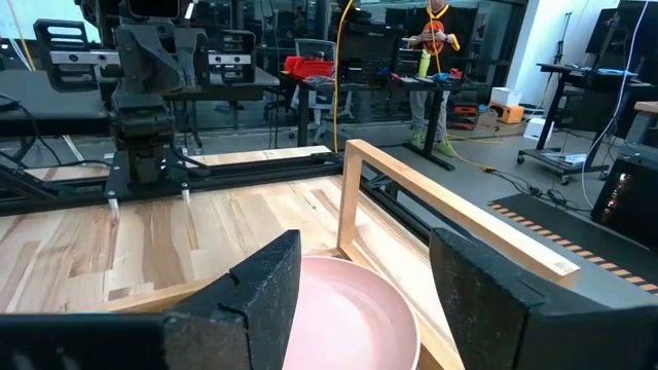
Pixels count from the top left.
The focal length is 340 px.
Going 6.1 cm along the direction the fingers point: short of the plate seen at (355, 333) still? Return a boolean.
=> true
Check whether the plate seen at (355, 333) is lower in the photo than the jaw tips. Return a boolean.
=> true
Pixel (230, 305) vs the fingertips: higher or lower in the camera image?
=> lower
